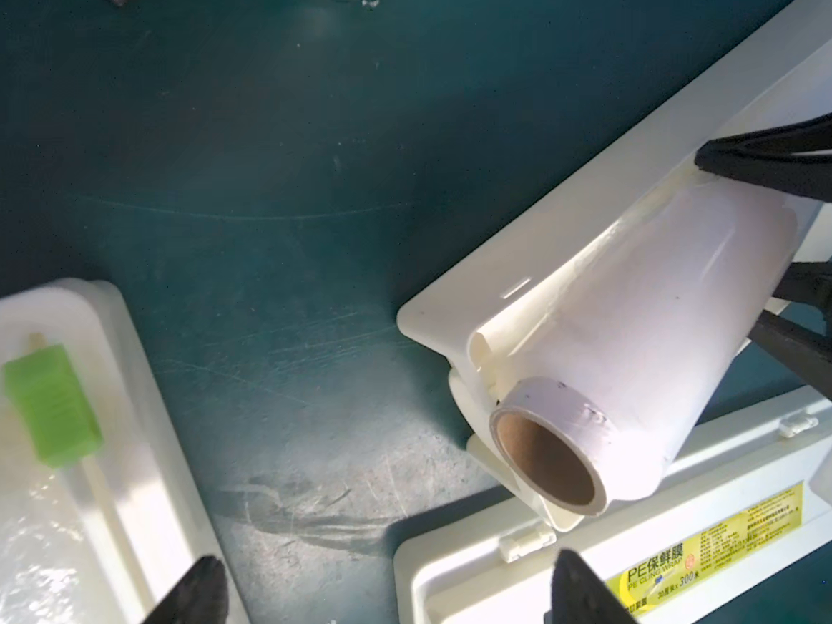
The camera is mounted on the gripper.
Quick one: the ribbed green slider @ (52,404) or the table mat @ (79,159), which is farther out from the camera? The table mat
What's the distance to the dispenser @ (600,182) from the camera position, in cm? Roughly 20.8 cm
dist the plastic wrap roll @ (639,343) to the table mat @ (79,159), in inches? Roughly 7.5 in
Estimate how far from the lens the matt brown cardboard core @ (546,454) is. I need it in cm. Roughly 15.1 cm
